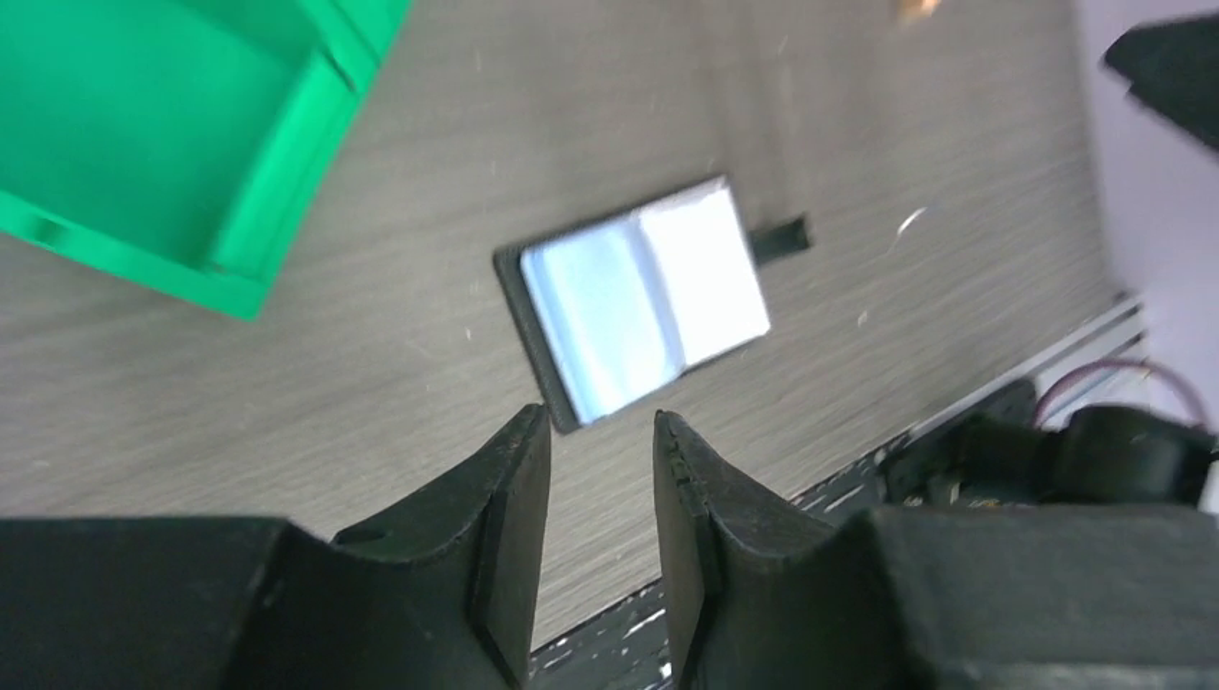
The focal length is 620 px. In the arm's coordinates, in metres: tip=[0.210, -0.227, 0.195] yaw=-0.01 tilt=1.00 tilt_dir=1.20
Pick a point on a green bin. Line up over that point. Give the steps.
Green bin: at (180, 107)
Going straight down, the gripper lands at: (430, 394)
Offset right in the picture: about -0.104 m
Offset up in the picture: about 0.120 m
Picture right, in the arm's axes = (cos(yaw), sin(yaw)) = (cos(-0.01), sin(-0.01)) = (1.000, -0.010)
Picture up, in the arm's axes = (-sin(yaw), cos(yaw)) = (0.010, 1.000)
Move = offset right * picture right + offset up * picture up = -0.104 * (1.000, -0.010) + 0.120 * (0.010, 1.000) = (-0.103, 0.121) m
Goal = tip + move = (0.210, -0.227) + (-0.103, 0.121) = (0.107, -0.106) m
Length of the move = sqrt((-0.103)^2 + 0.121^2) = 0.159 m
Lined up before moving (within 0.02 m)? 0.159 >= 0.02, so no
